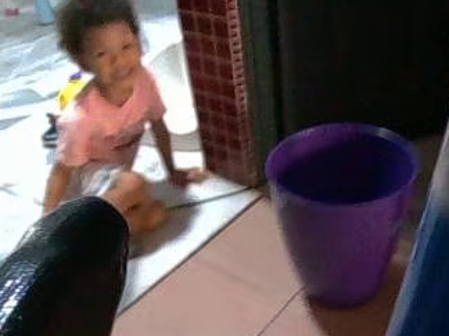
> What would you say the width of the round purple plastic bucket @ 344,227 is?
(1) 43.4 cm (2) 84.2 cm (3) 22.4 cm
(3)
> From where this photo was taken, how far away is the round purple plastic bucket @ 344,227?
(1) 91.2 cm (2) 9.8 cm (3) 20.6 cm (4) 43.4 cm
(1)
